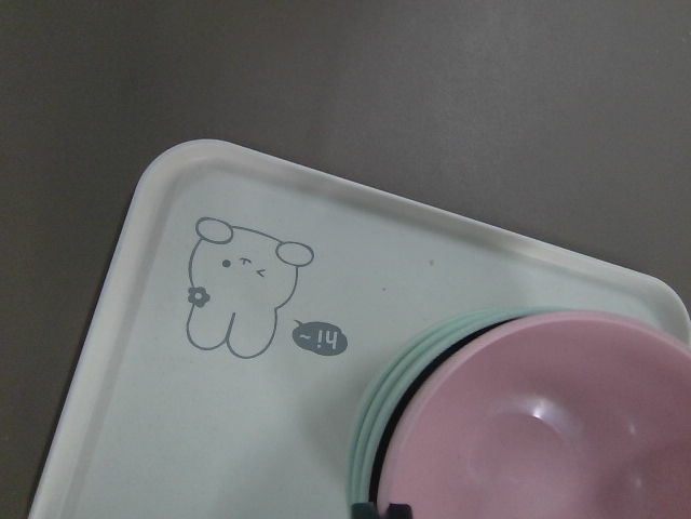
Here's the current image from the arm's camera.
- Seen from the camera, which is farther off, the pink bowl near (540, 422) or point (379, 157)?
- Point (379, 157).
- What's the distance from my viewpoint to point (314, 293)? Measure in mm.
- 252 mm.
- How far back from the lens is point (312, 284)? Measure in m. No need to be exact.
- 0.25 m.
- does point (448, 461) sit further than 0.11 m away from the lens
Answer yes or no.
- Yes.
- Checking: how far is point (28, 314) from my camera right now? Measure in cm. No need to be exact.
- 23 cm.
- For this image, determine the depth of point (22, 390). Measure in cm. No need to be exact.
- 23 cm.
